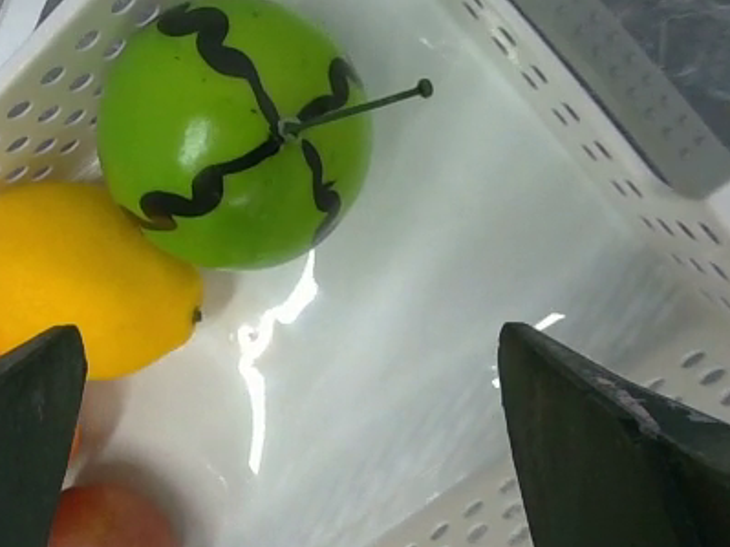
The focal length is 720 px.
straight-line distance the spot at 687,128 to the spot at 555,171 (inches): 3
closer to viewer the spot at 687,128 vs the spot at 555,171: spot at 687,128
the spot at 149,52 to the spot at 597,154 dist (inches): 5
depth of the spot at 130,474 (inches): 11
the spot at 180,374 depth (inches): 11
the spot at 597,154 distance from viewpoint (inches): 9
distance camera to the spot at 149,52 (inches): 7
